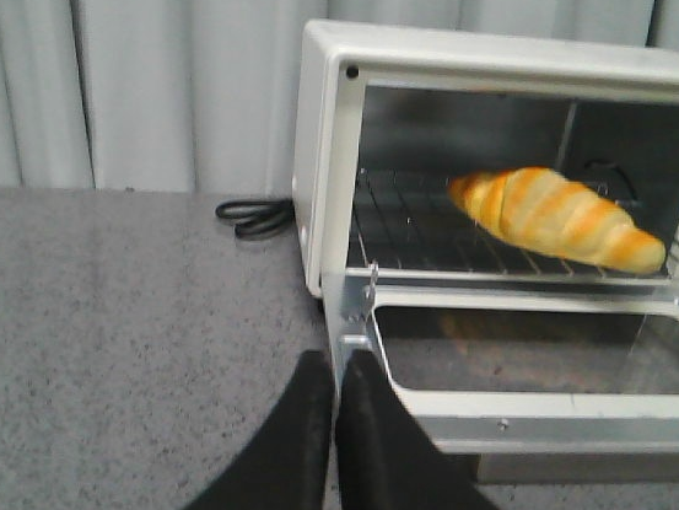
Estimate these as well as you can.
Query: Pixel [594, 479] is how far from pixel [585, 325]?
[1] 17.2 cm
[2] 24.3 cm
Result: [1] 17.2 cm
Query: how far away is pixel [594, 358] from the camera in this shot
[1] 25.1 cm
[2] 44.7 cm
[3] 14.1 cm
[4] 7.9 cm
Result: [2] 44.7 cm
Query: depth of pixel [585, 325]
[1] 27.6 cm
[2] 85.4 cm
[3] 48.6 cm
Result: [3] 48.6 cm
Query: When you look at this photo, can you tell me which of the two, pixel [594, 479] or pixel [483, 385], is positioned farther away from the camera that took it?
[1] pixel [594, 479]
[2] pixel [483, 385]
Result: [2] pixel [483, 385]
